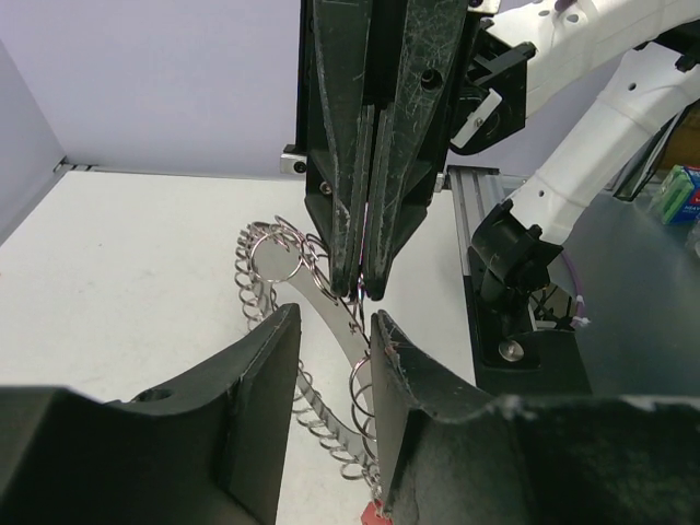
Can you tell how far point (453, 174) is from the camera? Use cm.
It's 77.5 cm away.

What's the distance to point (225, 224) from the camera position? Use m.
Maybe 0.684 m.

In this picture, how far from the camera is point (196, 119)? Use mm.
It's roughly 750 mm from the lens.

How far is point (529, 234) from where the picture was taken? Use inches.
The camera is 17.8 in from point (529, 234).

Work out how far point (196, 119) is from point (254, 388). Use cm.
Straight line: 76.7 cm.

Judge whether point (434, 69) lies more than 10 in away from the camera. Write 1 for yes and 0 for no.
0

